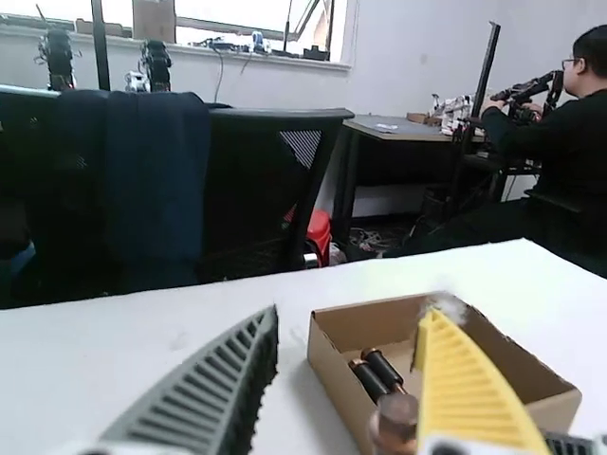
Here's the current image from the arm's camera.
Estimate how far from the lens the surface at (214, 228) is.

The camera is 0.61 metres from the surface at (214, 228).

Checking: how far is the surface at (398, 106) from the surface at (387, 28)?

Just about 0.41 metres.

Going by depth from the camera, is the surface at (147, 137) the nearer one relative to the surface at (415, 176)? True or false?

True.

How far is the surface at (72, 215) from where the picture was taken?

0.51 metres.

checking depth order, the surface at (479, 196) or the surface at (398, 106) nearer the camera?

The surface at (479, 196) sits closer.

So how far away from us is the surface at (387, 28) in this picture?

It's about 2.20 metres away.

